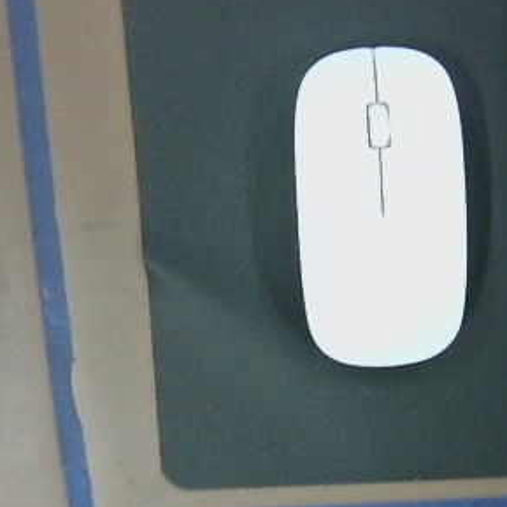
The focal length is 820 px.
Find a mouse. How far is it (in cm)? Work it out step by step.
Location: (378, 125)
Endpoints: (380, 46), (380, 365)
Span in pixels = 365 - 46 = 319 px
Physical span: about 11.4 cm
Distance from the camera = focal length * physical span / span in pixels = 820 * 11.4 / 319 = 29.3 cm
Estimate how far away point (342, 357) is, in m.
0.302
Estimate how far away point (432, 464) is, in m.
0.321
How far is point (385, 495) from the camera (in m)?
0.323
